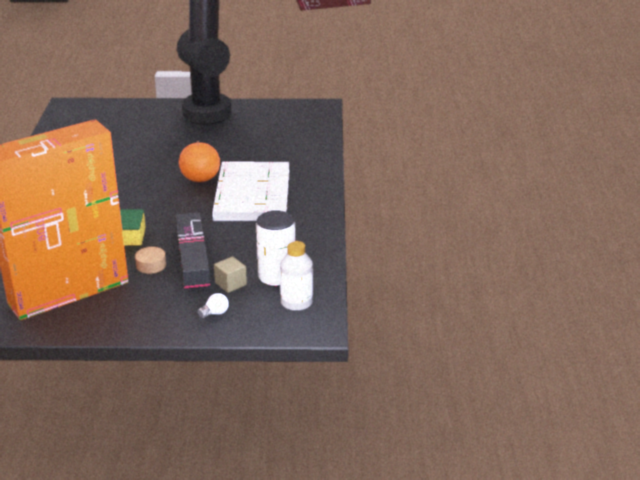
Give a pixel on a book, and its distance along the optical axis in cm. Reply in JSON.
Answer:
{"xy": [250, 189], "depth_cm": 206.1}

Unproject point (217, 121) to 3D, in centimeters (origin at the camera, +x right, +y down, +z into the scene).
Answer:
(-23.6, -27.2, 235.8)

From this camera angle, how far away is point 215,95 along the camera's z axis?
2.352 meters

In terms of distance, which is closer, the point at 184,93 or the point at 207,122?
the point at 207,122

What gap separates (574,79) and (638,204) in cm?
99.6

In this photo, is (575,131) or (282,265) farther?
(575,131)

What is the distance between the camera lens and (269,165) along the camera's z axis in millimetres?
2147

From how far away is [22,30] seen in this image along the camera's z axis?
179.99 inches

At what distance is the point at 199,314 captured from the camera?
171.2 centimetres

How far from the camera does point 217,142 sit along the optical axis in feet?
7.481

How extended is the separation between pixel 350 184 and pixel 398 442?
1.218 metres

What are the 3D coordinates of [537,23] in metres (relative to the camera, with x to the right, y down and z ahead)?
(0.986, -0.982, 4.650)

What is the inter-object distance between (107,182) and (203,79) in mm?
683

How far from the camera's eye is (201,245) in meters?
1.853

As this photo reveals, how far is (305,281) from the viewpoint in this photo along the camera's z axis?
172.1 centimetres

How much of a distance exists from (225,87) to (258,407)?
189.4 centimetres

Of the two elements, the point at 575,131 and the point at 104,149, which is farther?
the point at 575,131

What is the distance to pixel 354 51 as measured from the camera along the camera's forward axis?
14.317ft
